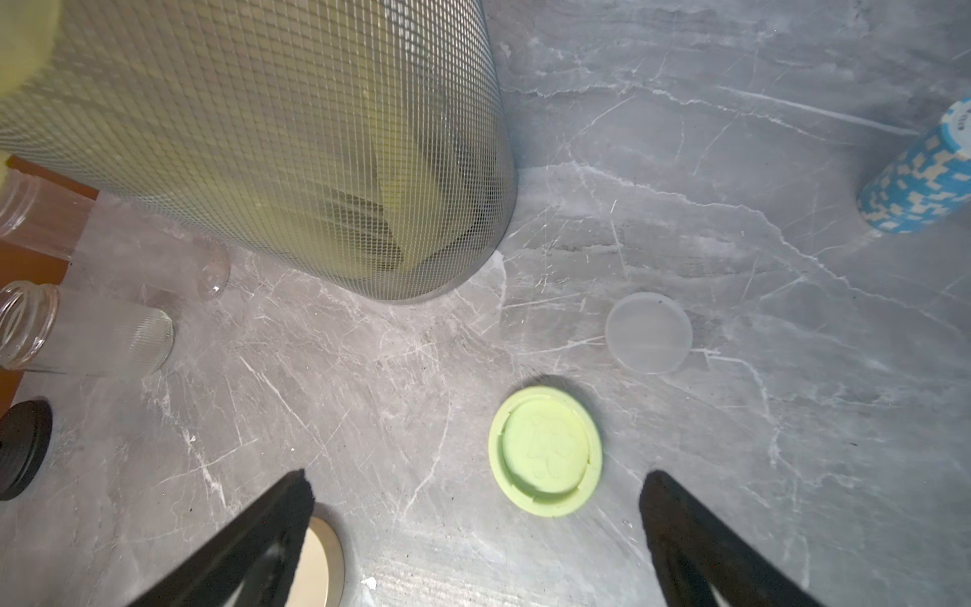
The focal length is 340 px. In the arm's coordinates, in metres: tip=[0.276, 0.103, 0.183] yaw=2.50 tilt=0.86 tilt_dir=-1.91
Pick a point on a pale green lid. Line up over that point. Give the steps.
Pale green lid: pixel (544, 453)
Where the gripper would land: (554, 451)
Error right in the picture ≈ -0.007 m
Error up in the picture ≈ -0.001 m
Picture right, in the arm's axes = (cos(yaw), sin(yaw)) = (cos(2.50), sin(2.50)) = (-0.801, 0.598)
Picture up, in the arm's axes = (-sin(yaw), cos(yaw)) = (-0.598, -0.801)
Move = error right × picture right + error up × picture up = -0.007 × (-0.801, 0.598) + (-0.001) × (-0.598, -0.801) = (0.006, -0.003) m
Goal = tip + move = (0.276, 0.103) + (0.006, -0.003) = (0.282, 0.100) m
Length of the move = √(0.006² + (-0.003)²) = 0.007 m
Lined up before the move (within 0.02 m)? 0.007 < 0.02, so yes
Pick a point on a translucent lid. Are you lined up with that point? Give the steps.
Translucent lid: pixel (648, 332)
Where the gripper would land: (554, 451)
Error right in the picture ≈ 0.072 m
Error up in the picture ≈ 0.075 m
Picture right, in the arm's axes = (cos(yaw), sin(yaw)) = (cos(2.50), sin(2.50)) = (-0.801, 0.598)
Picture up, in the arm's axes = (-sin(yaw), cos(yaw)) = (-0.598, -0.801)
Move = error right × picture right + error up × picture up = 0.072 × (-0.801, 0.598) + 0.075 × (-0.598, -0.801) = (-0.103, -0.017) m
Goal = tip + move = (0.276, 0.103) + (-0.103, -0.017) = (0.173, 0.086) m
Length of the move = √((-0.103)² + (-0.017)²) = 0.104 m
Lined up (within 0.02 m)? 0.104 ≥ 0.02, so no
